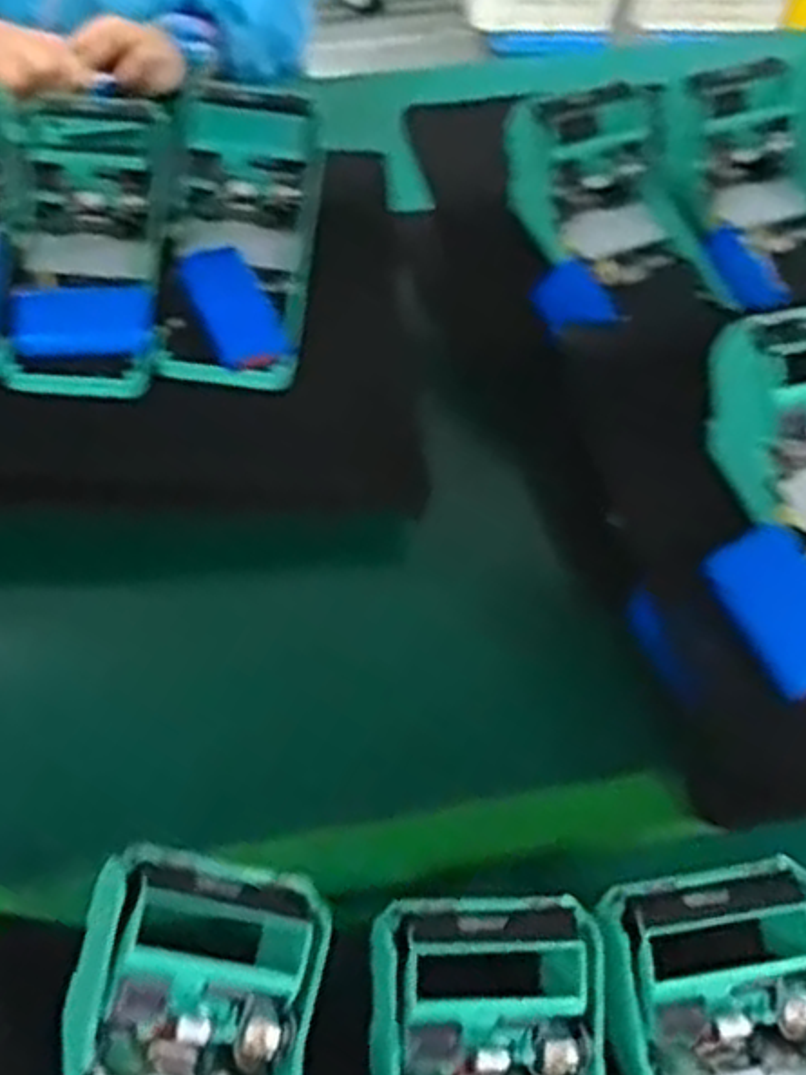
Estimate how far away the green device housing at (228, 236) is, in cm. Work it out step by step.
Edges: (249, 87), (226, 387)
True size: about 16.5 cm
Size in pixels = sqrt((249 - 226)^2 + (387 - 87)^2) = 301 px
Focal length: about 1220 px
Distance = focal length * true size / size in pixels = 1220 * 16.5 / 301 = 66.9 cm
